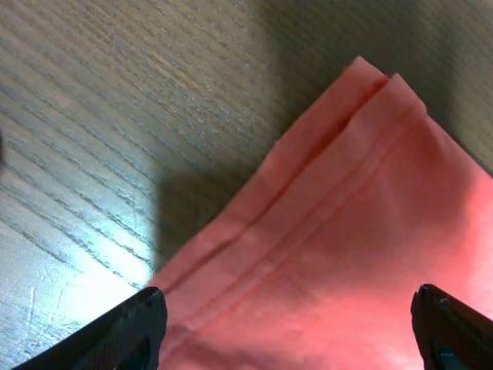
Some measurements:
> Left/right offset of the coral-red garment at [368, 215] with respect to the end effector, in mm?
Right by 34 millimetres
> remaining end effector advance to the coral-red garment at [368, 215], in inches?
2.0 inches
